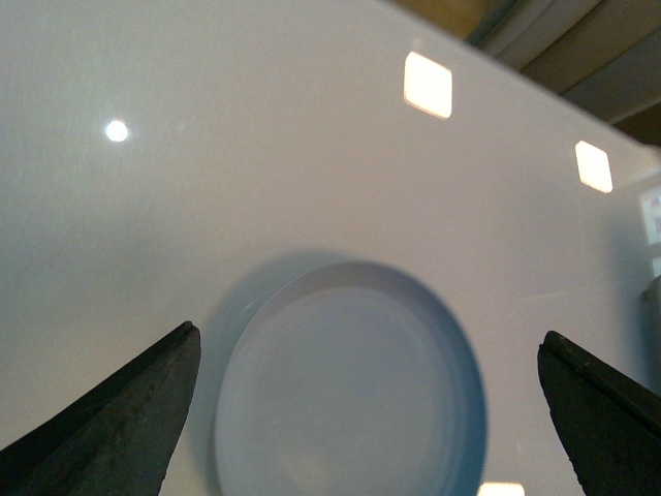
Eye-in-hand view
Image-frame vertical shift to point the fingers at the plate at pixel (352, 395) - down
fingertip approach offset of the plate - 11 centimeters
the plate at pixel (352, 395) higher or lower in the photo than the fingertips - lower
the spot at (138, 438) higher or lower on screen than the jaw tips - lower
